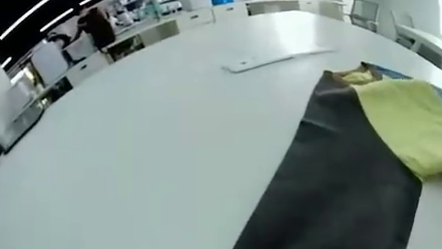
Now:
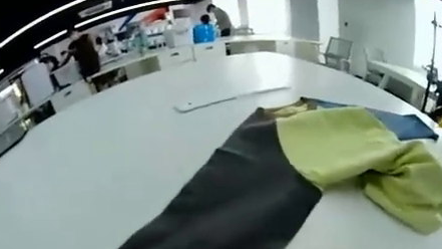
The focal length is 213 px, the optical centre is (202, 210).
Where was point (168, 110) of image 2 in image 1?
[216, 72]
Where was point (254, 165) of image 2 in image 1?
[353, 143]
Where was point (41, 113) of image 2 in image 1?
[58, 91]
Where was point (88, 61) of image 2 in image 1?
[101, 33]
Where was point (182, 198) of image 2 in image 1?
[278, 184]
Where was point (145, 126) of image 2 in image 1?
[193, 88]
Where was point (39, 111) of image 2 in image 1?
[55, 89]
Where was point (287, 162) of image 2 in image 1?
[382, 143]
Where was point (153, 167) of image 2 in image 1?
[223, 140]
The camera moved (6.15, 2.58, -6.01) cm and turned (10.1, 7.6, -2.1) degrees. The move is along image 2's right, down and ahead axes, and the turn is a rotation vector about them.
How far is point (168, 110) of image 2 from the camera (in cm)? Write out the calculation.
In image 1: (216, 72)
Lens distortion: too large to triangulate
Estimated depth ≈ 42.1 cm
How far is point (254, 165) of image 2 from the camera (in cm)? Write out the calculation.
In image 1: (353, 143)
Lens distortion: too large to triangulate
Estimated depth ≈ 24.5 cm
